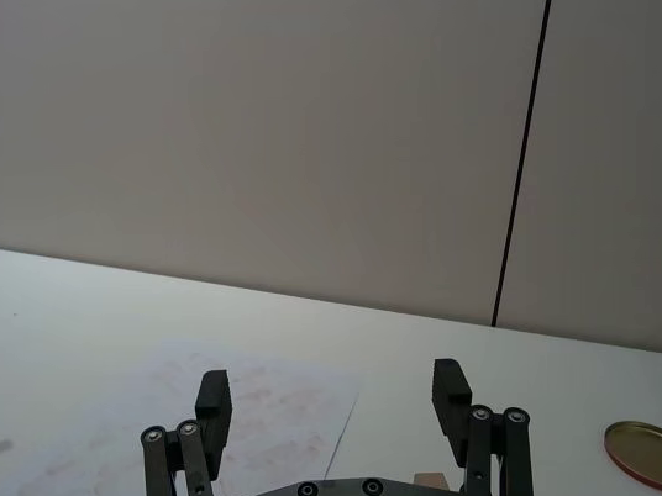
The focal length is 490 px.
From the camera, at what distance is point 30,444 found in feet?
1.167

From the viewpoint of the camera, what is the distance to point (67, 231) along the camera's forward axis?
25.38 inches

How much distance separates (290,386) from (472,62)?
1.126 ft

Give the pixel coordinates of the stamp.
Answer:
(429, 480)

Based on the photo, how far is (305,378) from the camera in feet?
1.468

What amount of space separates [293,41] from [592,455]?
453 mm

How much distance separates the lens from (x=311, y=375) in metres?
0.452

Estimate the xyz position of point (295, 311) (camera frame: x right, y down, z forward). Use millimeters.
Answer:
(-41, 73, 556)

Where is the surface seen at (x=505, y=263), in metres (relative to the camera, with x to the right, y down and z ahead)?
(0.187, 0.017, 0.524)

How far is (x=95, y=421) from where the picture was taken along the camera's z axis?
15.05 inches

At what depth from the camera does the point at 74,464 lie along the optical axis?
13.41 inches

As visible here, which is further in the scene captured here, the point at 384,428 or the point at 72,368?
the point at 72,368

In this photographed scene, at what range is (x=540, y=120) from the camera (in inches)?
18.21

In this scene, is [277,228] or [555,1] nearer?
[555,1]

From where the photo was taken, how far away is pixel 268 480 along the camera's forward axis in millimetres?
339

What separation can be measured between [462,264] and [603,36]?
0.246 meters

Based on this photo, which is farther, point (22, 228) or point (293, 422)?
point (22, 228)

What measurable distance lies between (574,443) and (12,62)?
0.714m
